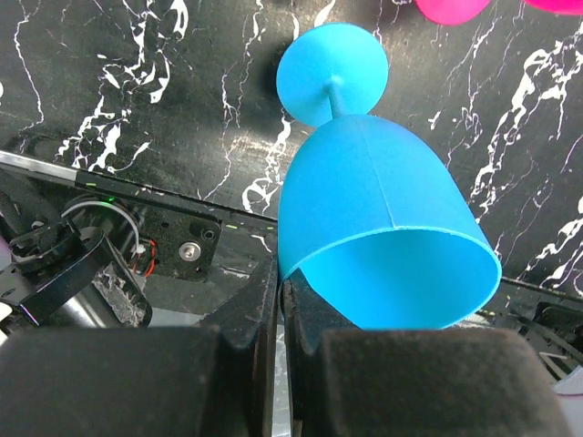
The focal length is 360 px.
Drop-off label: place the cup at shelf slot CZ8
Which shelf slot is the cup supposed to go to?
The cup should go to shelf slot CZ8.
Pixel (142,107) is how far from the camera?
Depth: 27.8 cm.
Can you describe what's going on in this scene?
A robot gripper is at the rim of a blue stemmed cup, which is tilted over a black surface with white marble-like veins. Bits of something bright pink show at the top edge, and dark mechanical parts with some wiring are at the lower left.
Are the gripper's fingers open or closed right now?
Closed or nearly closed
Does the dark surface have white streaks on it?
Yes, the dark surface has white marble-like streaks.
